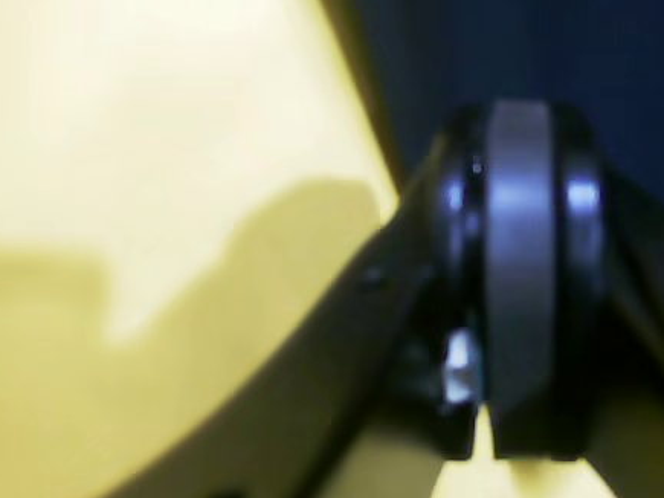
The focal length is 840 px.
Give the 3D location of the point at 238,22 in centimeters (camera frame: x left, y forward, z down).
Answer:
(1.7, 16.3, -4.3)

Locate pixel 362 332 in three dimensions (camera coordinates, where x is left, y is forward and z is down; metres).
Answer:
(-0.003, 0.078, 0.007)

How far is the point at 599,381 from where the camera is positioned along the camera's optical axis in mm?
91

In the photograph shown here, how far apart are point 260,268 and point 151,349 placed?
25 millimetres

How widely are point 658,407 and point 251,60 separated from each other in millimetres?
114

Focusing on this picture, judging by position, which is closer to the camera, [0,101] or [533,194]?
[533,194]

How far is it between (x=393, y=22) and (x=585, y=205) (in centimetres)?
9.7

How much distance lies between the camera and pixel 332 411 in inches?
2.68

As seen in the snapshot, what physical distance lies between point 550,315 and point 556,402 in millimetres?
11

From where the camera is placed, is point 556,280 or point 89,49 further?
point 89,49

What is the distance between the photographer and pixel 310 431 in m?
0.07

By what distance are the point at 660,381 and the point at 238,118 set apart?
11.2 cm

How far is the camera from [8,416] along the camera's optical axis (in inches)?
6.54

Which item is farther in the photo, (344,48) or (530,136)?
(344,48)

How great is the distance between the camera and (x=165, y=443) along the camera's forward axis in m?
0.18

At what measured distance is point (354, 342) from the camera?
0.252 feet

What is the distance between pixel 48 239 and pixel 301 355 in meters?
0.10

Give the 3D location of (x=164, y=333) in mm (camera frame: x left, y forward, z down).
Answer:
(30, 173, 16)

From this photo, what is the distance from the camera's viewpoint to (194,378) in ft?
0.58

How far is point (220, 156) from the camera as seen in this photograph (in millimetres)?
169

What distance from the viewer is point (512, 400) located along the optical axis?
9.6 cm
